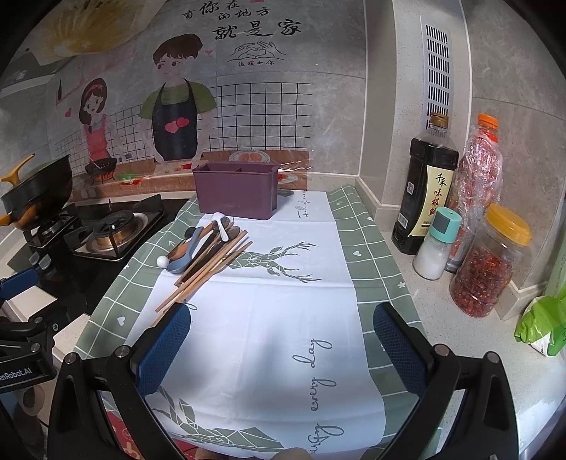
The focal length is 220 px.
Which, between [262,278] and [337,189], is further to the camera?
[337,189]

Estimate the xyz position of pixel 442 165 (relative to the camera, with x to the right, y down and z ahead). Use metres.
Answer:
(0.263, -0.123, 0.269)

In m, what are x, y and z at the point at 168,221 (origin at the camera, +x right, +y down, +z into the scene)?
(-0.262, -0.044, 0.457)

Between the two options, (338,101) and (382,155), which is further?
(338,101)

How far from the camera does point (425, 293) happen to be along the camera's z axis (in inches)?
11.25

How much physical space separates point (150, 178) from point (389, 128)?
70.0 centimetres

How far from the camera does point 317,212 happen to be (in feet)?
1.638

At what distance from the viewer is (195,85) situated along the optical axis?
456mm

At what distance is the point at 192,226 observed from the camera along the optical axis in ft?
1.438

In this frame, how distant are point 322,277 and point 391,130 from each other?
1.007ft

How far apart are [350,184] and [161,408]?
2.075 feet

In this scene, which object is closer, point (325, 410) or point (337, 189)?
point (325, 410)

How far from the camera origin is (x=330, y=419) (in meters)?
0.148

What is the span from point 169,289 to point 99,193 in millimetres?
723

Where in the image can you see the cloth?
[283,318]

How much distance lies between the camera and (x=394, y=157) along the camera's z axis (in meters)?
0.364

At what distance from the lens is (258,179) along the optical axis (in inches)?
16.42

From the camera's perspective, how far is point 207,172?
432mm
